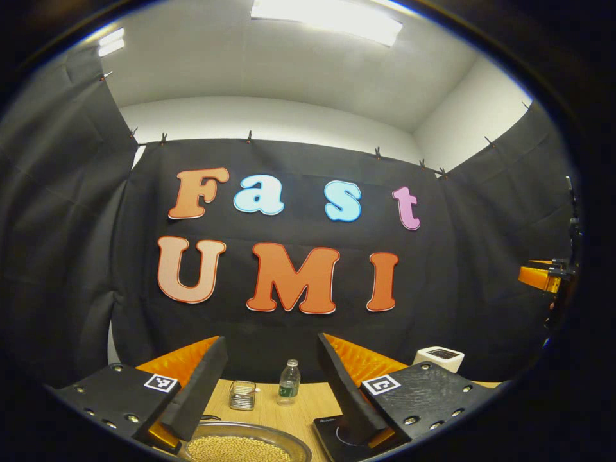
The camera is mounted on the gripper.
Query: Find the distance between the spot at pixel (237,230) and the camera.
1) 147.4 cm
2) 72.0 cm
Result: 2
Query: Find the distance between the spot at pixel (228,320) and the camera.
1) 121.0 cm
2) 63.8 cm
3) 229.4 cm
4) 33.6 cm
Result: 2
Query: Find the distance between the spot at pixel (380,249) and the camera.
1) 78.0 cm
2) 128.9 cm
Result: 1
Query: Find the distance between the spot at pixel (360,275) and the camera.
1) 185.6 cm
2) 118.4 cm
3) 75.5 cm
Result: 3
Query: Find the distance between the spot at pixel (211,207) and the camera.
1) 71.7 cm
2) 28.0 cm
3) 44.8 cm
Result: 1
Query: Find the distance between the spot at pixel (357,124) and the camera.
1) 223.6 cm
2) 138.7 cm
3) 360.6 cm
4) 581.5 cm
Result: 2
